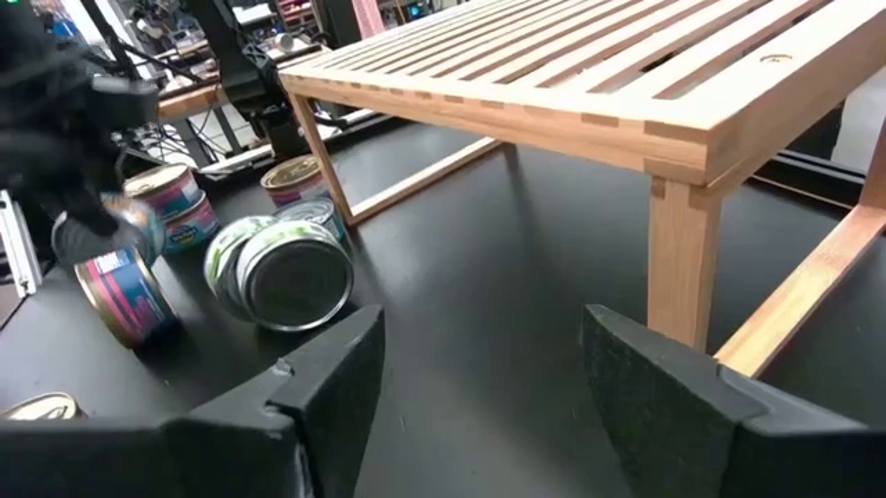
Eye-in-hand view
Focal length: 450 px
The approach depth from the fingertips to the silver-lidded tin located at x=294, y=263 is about 21.4 centimetres.
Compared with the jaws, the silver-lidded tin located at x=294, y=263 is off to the left.
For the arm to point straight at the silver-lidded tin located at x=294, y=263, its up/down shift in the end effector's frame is 7.2 centimetres down.
